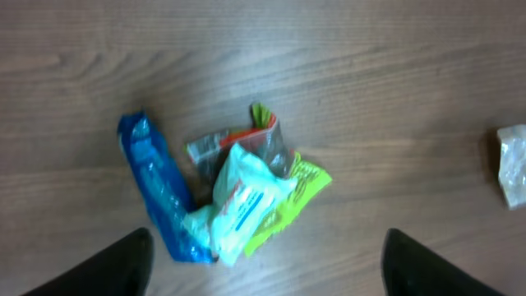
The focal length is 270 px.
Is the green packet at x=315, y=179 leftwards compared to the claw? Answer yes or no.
no
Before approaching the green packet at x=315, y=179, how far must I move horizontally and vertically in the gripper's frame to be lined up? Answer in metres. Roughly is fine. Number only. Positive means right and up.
(0.06, -0.11)
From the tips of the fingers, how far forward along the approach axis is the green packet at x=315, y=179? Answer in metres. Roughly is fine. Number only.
0.21
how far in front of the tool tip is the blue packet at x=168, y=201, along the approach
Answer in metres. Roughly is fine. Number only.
0.16
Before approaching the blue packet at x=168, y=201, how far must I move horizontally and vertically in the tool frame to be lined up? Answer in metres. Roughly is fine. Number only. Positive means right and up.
(-0.10, -0.10)
